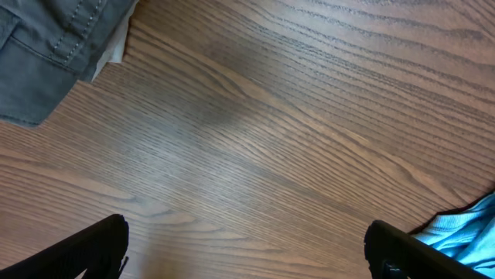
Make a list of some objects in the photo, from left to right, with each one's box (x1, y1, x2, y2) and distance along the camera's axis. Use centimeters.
dark gray denim garment: [0, 0, 133, 126]; 12.0 cm
blue ribbed cloth: [412, 193, 495, 278]; 30.3 cm

